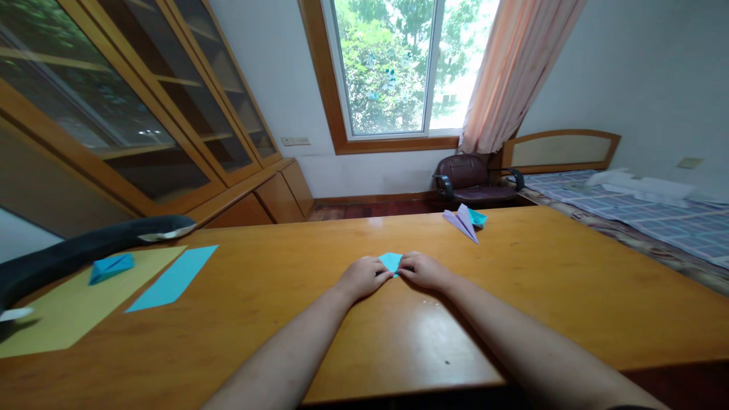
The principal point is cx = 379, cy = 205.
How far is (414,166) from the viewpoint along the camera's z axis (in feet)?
5.733

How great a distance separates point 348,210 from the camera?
197.8 centimetres

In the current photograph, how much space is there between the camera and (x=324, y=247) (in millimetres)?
542

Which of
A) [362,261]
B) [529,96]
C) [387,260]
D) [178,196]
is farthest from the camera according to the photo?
[529,96]

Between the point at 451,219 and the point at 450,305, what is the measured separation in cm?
34.3

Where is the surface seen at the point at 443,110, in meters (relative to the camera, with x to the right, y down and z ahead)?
(2.576, -5.050, 7.161)

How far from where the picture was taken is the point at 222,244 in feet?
1.846

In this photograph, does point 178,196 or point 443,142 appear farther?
point 443,142

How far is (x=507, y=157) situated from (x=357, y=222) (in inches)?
69.33

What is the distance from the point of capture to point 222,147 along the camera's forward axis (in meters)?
1.517

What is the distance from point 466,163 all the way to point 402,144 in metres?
0.652

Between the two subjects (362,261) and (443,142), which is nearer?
(362,261)

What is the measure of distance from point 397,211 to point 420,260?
1578mm

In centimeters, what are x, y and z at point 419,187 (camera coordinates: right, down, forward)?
(44.7, -25.6, 196.7)

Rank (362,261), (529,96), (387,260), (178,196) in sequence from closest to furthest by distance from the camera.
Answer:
(362,261)
(387,260)
(178,196)
(529,96)

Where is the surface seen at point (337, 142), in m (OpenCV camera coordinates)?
(-0.372, -0.745, 1.604)

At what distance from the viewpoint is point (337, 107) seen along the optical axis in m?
1.395

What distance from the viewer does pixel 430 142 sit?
1.684 meters

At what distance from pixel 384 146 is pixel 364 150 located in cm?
19.0

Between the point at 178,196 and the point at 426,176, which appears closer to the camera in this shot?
the point at 178,196

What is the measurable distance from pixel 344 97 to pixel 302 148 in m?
0.666

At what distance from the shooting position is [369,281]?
14.10 inches

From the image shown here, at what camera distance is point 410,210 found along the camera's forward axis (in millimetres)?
1931
